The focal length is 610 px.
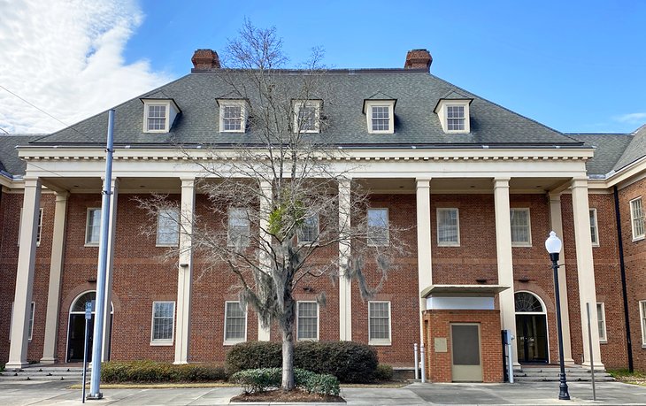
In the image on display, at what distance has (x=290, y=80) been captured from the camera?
30078 mm

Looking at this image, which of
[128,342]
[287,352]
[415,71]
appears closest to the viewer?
[287,352]

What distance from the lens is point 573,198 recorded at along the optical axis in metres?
26.6

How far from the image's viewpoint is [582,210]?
2617 cm

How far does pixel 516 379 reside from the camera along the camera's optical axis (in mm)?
24062

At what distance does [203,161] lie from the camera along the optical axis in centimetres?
2536

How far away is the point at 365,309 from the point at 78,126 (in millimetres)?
15988

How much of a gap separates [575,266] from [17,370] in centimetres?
2541

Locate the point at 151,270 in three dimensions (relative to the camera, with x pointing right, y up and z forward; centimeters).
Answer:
(-820, -322, 2898)

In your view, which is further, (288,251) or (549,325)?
(549,325)

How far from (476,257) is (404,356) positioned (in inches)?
228

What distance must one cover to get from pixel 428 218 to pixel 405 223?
3.09 metres

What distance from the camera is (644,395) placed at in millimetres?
18750

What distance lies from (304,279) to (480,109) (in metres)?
11.9

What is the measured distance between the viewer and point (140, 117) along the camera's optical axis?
2919 centimetres

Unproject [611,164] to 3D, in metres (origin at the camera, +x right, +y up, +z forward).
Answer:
(14.64, 1.93, 30.77)

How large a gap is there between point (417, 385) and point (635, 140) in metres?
18.6

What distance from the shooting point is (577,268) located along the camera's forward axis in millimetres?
28672

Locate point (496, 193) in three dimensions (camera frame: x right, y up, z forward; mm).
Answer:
(7549, 425, 26406)

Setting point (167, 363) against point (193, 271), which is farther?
point (193, 271)

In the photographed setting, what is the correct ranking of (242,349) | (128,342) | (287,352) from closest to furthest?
(287,352) < (242,349) < (128,342)

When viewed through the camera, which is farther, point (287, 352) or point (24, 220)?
point (24, 220)

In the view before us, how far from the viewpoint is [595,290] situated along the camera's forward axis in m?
26.9
